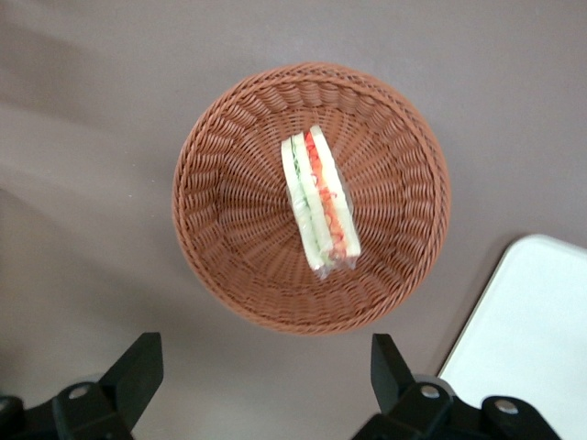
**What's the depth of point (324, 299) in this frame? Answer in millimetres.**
435 mm

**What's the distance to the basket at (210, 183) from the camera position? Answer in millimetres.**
410 mm

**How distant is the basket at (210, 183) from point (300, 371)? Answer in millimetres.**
282 mm

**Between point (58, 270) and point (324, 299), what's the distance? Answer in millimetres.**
352 mm

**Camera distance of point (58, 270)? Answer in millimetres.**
468 mm

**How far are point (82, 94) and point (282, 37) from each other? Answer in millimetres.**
241 mm

